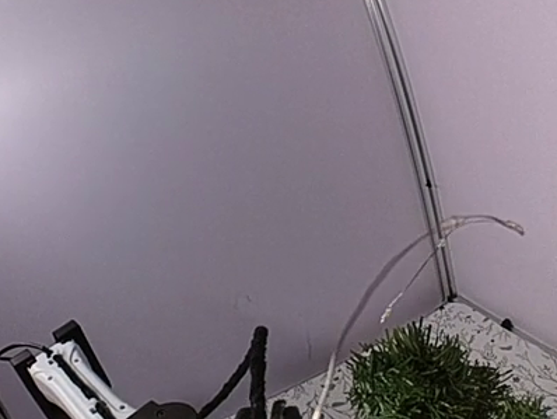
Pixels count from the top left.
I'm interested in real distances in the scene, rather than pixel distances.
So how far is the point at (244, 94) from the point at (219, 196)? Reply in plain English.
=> 0.193 metres or so.
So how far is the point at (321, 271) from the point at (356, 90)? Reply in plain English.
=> 0.373 metres or so.
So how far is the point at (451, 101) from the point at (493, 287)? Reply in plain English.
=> 0.396 metres or so.
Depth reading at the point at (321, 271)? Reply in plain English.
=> About 0.981 metres.
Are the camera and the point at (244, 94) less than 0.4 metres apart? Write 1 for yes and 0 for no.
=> 0
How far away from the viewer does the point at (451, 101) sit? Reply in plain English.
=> Looks like 0.827 metres.
